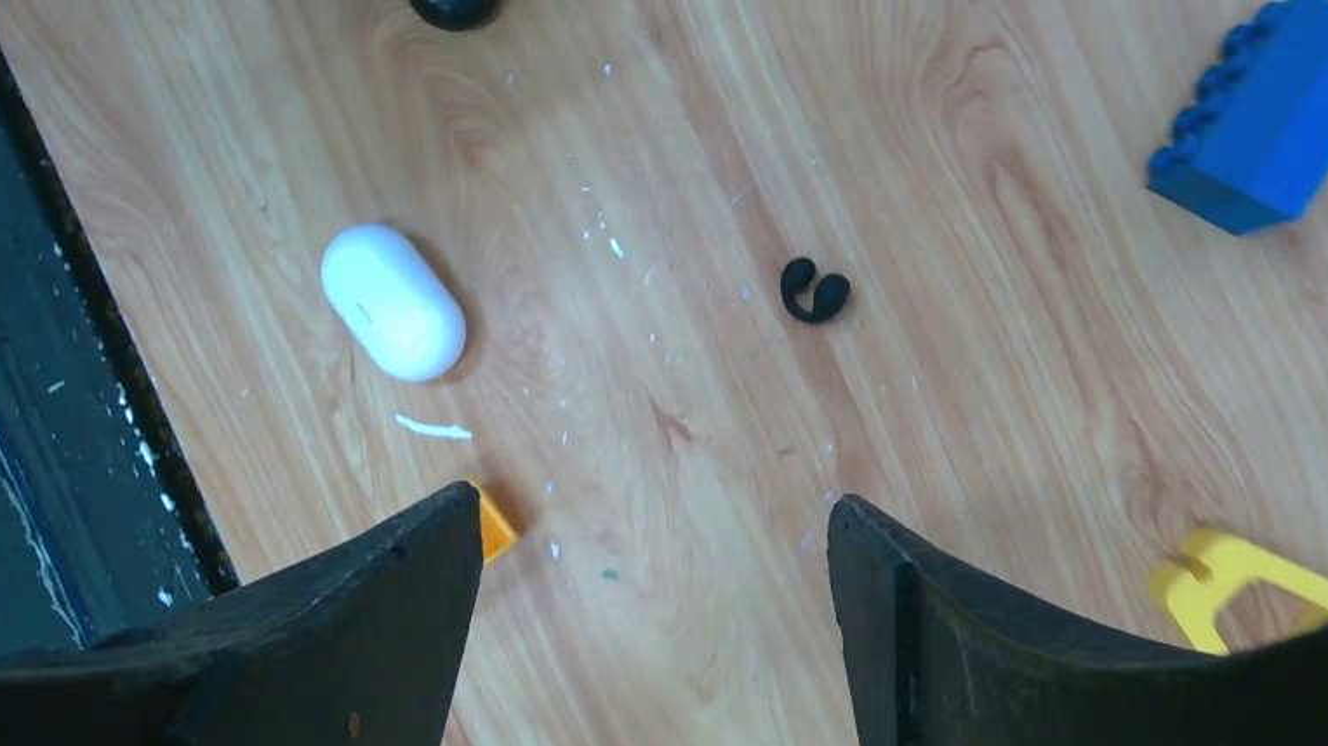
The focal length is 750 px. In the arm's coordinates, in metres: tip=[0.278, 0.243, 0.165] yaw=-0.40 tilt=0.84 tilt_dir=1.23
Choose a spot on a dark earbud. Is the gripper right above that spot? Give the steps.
Dark earbud: at (830, 294)
Spot straight below the gripper: (698, 445)
Error right in the image ≈ 0.050 m
Error up in the image ≈ 0.058 m
Image right, in the arm's axes = (cos(yaw), sin(yaw)) = (cos(-0.40), sin(-0.40)) = (0.921, -0.389)
Image up, in the arm's axes = (-sin(yaw), cos(yaw)) = (0.389, 0.921)
Move = error right · image right + error up · image up = 0.050 · (0.921, -0.389) + 0.058 · (0.389, 0.921) = (0.069, 0.034) m
Goal = tip + move = (0.278, 0.243) + (0.069, 0.034) = (0.347, 0.277) m
Length of the move = √(0.069² + 0.034²) = 0.077 m
Lined up (within 0.02 m)? 0.077 ≥ 0.02, so no
